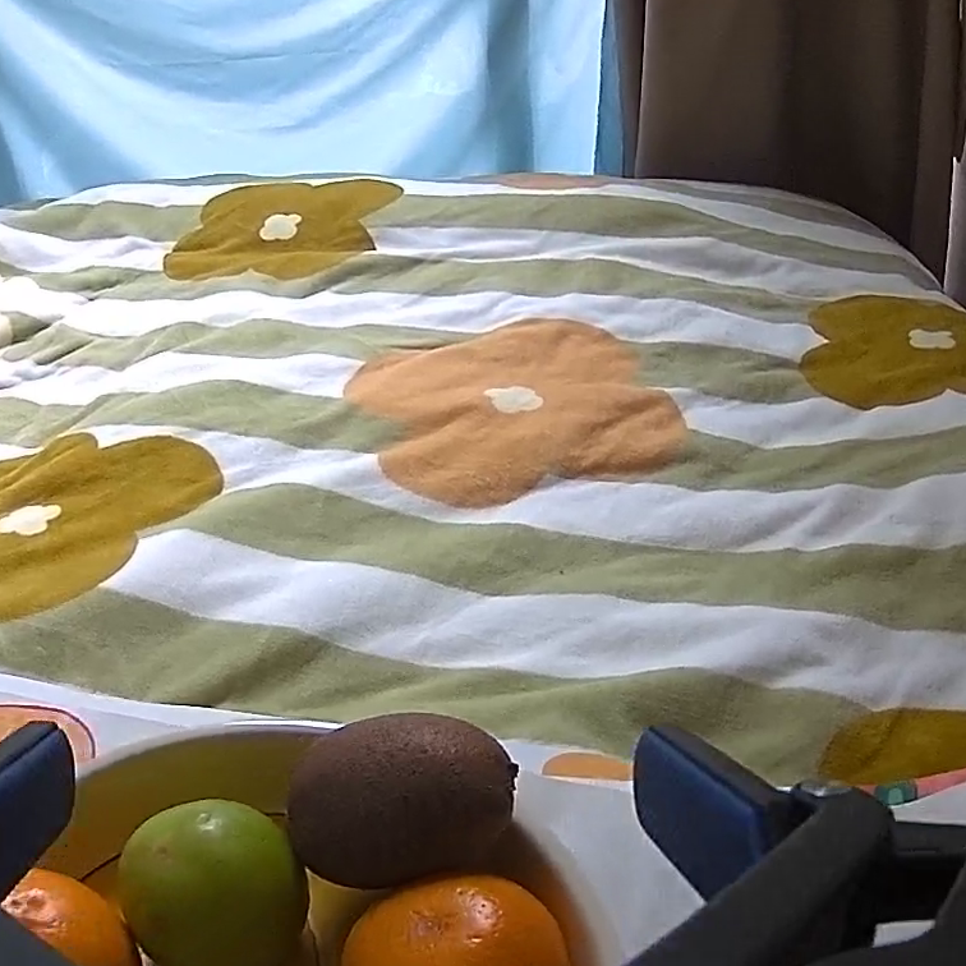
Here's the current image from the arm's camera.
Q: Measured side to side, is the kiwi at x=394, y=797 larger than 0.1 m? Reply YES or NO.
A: NO
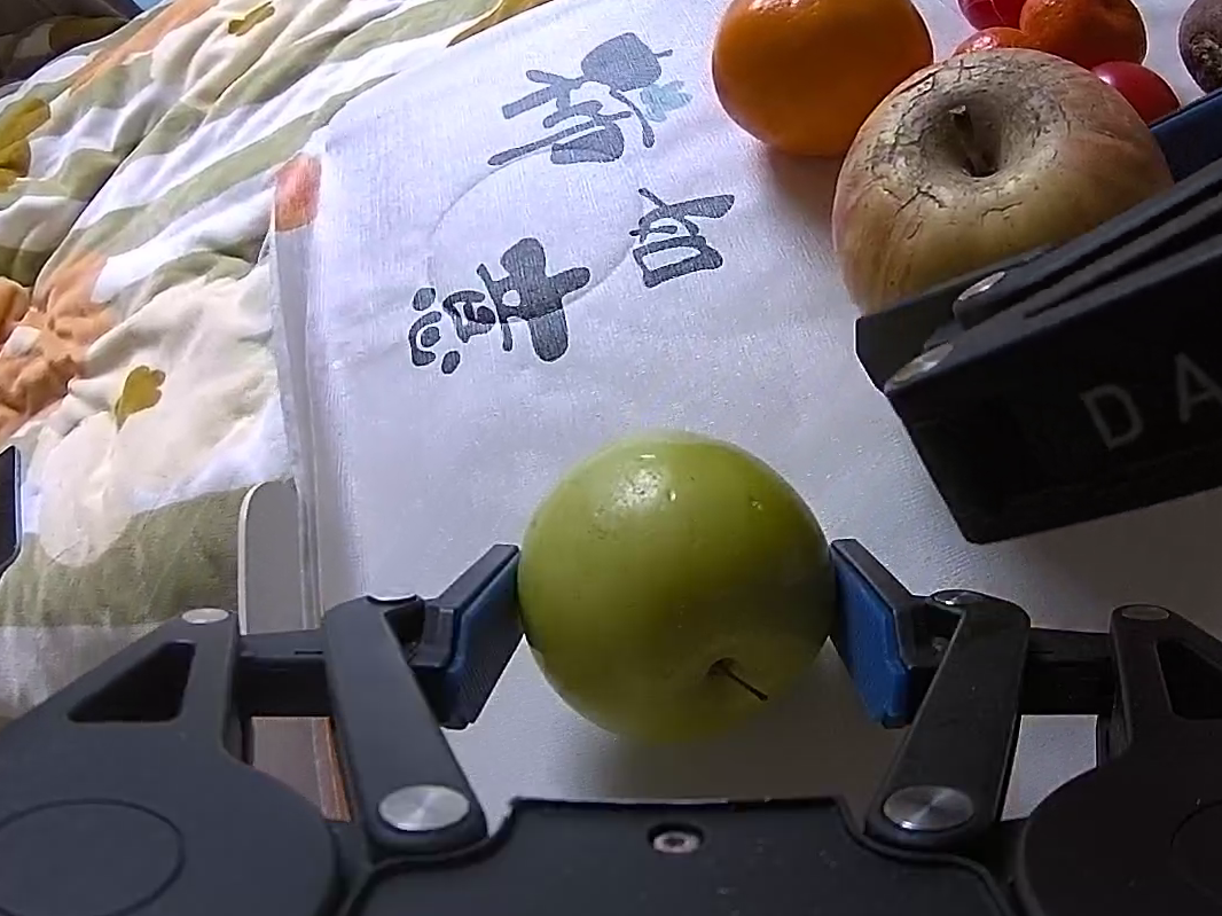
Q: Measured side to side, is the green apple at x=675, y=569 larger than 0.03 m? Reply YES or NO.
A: YES
